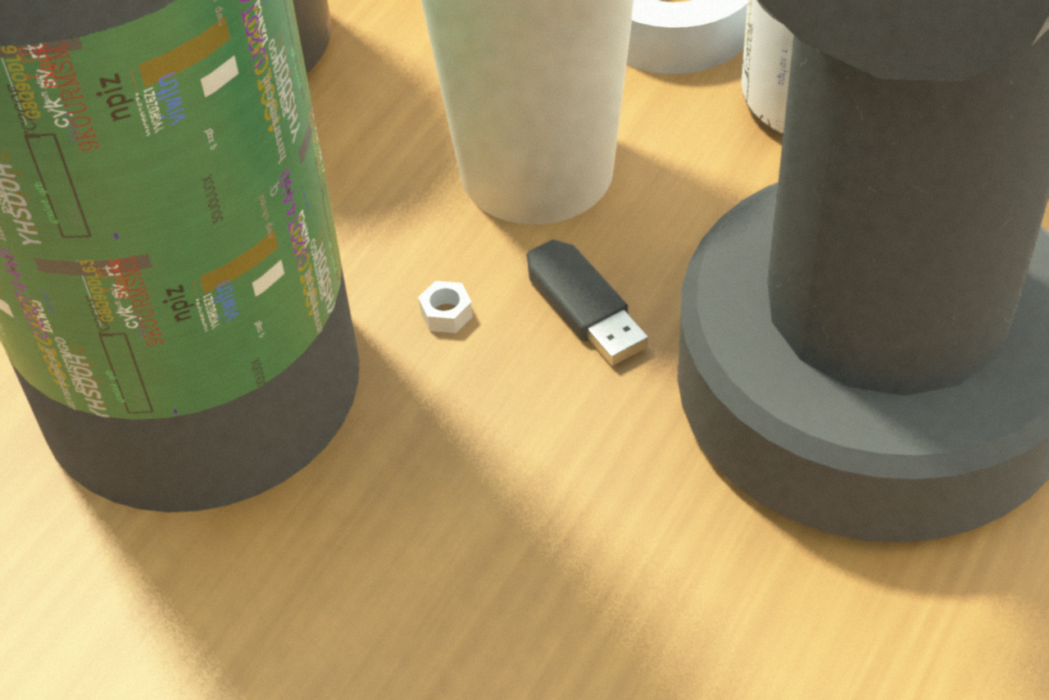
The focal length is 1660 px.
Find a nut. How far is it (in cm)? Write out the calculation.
Pixel: (445, 297)
Opposite edges: (433, 283), (457, 331)
Span in pixels = √((457 - 433)² + (331 - 283)²) = 54 px
True span ≈ 1.6 cm
Distance from the camera = focal length · true span / span in pixels = 1660 · 1.6 / 54 = 49.2 cm
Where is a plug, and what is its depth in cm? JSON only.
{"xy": [584, 300], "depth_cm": 45.8}
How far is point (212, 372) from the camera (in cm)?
38.9
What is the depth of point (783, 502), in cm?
41.0
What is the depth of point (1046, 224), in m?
0.48
